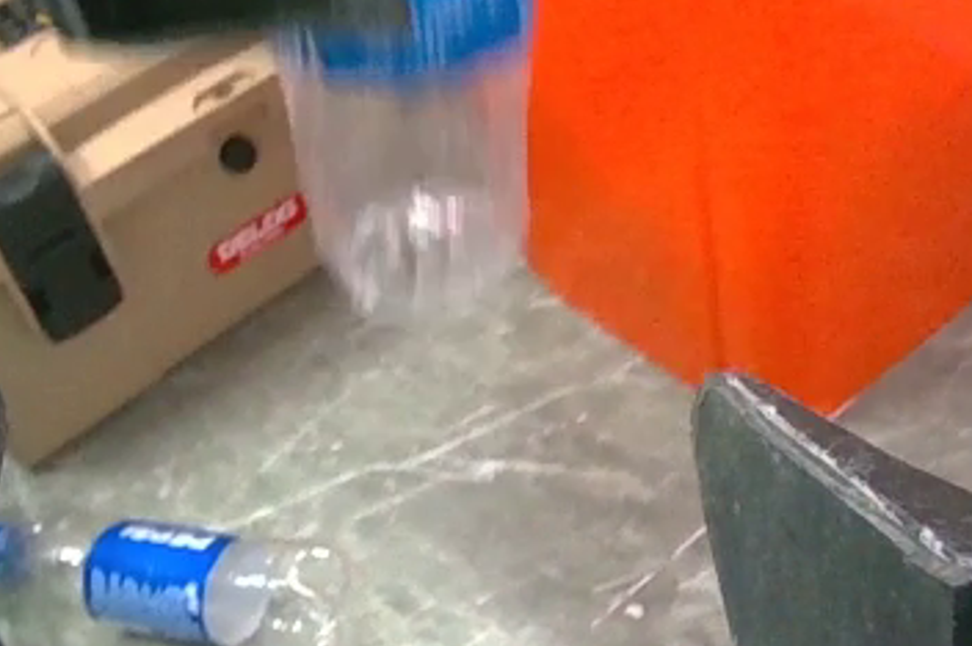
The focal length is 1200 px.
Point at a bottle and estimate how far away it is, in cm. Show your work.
Location: (189, 583)
Endpoints: (158, 636), (190, 524)
Size in the image = sqrt((190 - 158)**2 + (636 - 524)**2) = 116 px
Physical size ~ 5.6 cm
Depth = focal length * physical size / size in the image = 1200 * 5.6 / 116 = 57.9 cm
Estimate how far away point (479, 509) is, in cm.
64.6
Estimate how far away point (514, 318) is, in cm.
75.4
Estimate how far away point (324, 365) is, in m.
0.761
